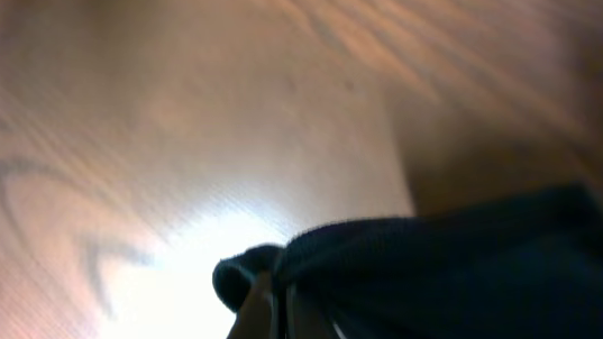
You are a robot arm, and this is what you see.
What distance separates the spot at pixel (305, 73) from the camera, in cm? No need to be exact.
24 centimeters
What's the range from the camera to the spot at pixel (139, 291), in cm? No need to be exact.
25 centimeters
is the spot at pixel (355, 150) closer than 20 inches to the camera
Yes
